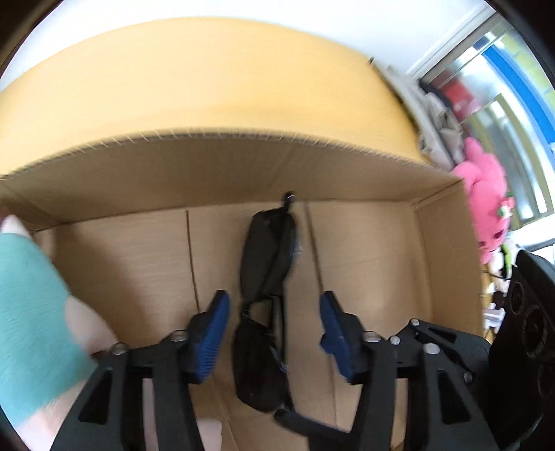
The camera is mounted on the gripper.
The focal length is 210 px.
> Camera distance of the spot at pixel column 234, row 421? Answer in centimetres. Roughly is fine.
~11cm.
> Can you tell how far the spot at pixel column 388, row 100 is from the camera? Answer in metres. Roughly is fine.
~0.31m.
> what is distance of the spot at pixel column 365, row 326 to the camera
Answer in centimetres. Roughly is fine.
~16cm.
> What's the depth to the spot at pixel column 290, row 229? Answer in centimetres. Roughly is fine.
~11cm.
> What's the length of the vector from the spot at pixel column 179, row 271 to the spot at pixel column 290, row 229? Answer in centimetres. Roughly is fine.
~7cm.
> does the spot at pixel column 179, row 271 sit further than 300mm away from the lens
No.
